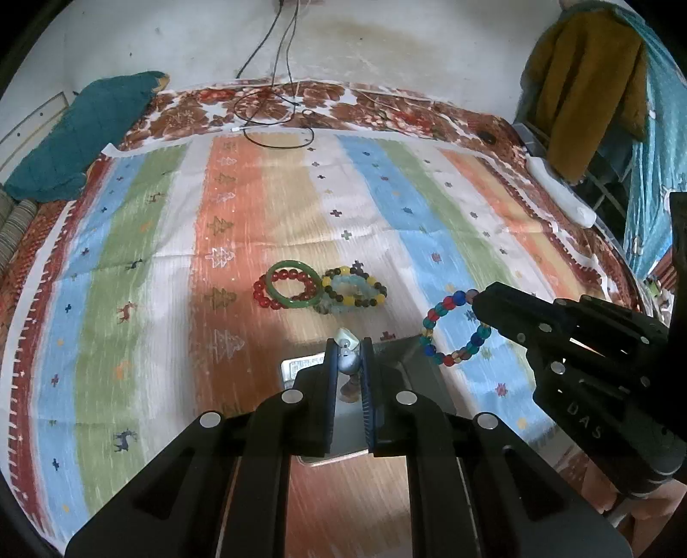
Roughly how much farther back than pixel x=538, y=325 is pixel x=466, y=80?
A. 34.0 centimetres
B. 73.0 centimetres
B
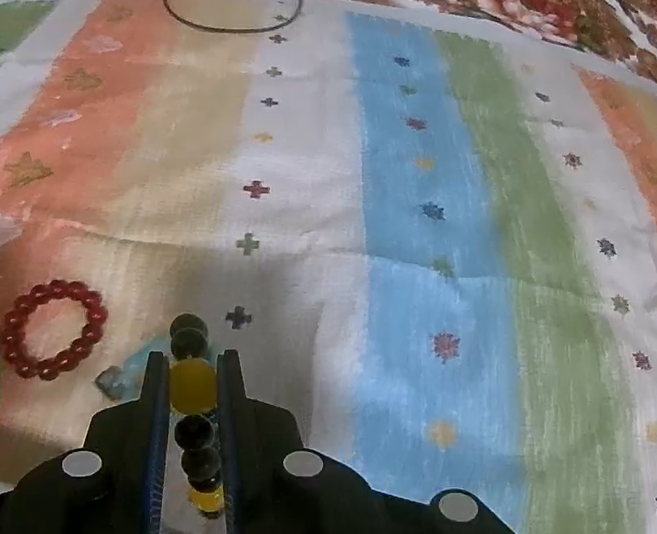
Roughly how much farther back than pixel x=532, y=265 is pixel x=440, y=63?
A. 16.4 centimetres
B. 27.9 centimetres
A
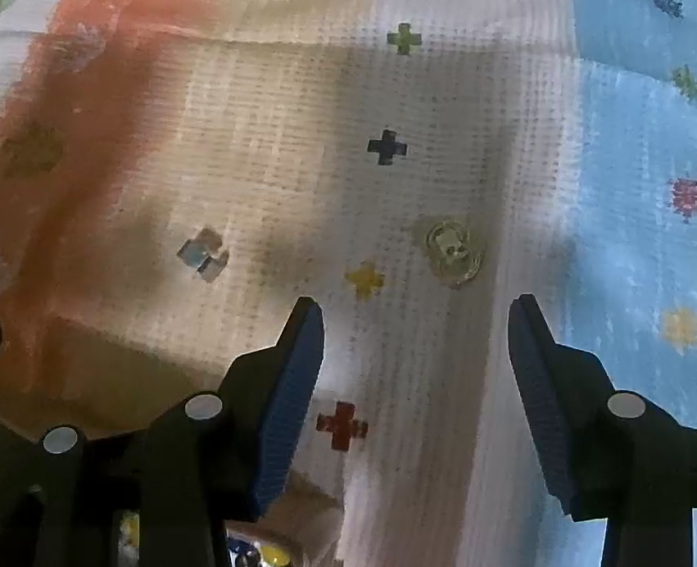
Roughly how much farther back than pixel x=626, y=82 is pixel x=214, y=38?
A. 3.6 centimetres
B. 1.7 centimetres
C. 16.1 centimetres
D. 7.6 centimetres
A
